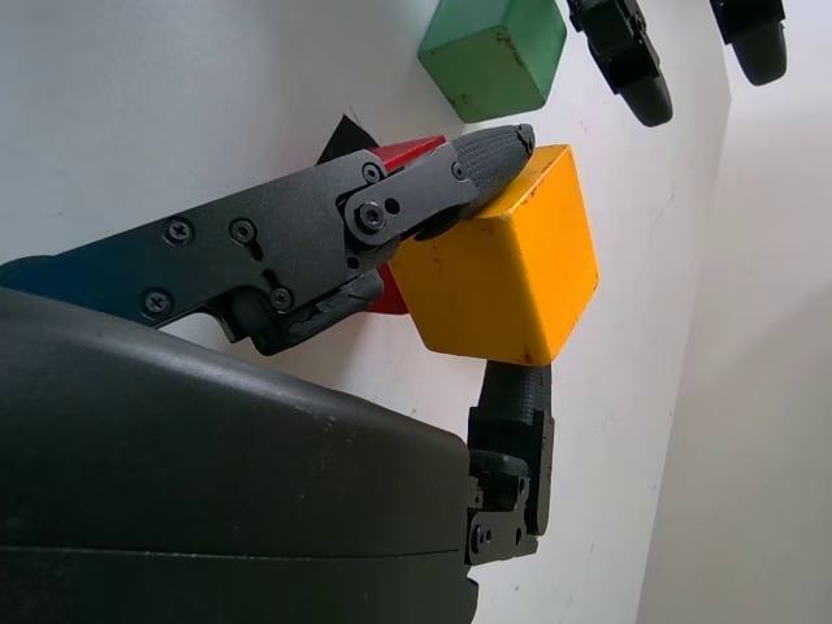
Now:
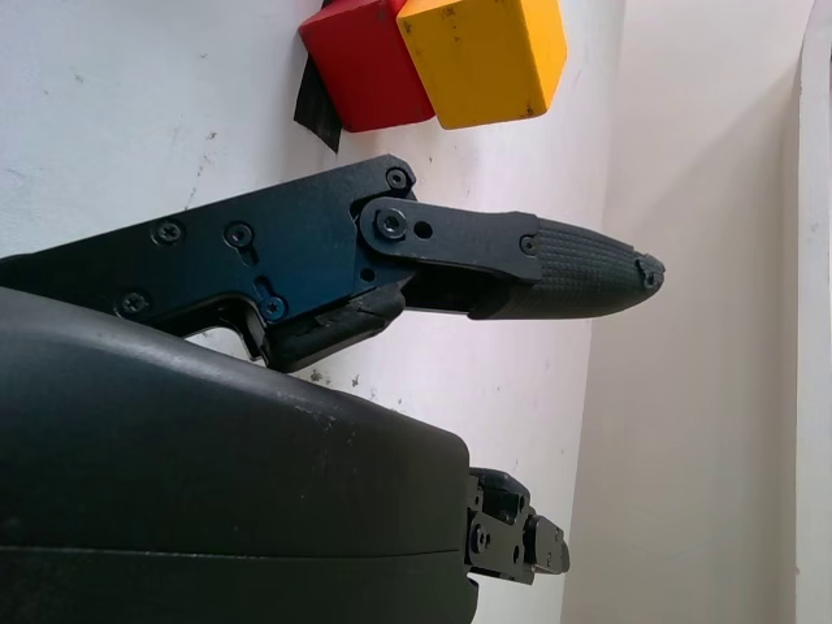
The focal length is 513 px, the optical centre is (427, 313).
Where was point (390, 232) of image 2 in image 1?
moved
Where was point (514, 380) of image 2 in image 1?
[535, 581]
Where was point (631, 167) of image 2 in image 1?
[714, 316]
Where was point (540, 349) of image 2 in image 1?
[576, 537]
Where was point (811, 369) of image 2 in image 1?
out of view
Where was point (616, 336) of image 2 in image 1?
[683, 513]
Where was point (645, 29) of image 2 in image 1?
[738, 172]
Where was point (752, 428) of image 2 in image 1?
out of view
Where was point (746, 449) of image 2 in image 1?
out of view
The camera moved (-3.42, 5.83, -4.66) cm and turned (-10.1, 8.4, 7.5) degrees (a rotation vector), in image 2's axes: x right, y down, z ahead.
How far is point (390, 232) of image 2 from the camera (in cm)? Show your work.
In image 1: it moved, so can't triangulate
Estimated depth ≈ 8.7 cm
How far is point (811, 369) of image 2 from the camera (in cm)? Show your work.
In image 1: out of view, so can't triangulate
Estimated depth ≈ 54.2 cm
